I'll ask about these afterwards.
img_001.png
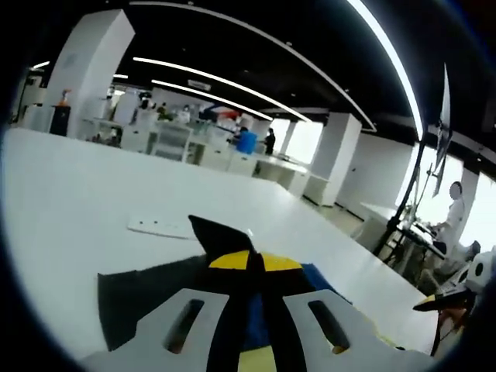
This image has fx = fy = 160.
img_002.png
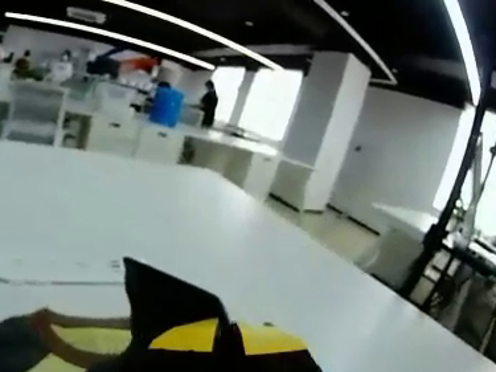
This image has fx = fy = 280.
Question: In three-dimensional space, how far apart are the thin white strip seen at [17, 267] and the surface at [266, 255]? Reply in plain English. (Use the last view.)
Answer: Approximately 1.3 feet.

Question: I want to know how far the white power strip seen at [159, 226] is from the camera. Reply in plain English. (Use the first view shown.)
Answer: I'd say 1.0 feet.

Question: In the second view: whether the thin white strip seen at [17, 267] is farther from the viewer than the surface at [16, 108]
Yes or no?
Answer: No.

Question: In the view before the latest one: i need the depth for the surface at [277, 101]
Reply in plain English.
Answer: The camera is 17.0 feet from the surface at [277, 101].

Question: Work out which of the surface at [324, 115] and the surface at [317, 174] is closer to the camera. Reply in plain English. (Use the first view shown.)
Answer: The surface at [317, 174] is closest.

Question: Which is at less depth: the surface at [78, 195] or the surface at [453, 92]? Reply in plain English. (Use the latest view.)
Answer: The surface at [78, 195], by the look of it.

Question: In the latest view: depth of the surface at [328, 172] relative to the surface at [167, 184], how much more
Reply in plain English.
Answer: It's 11.9 feet deeper.

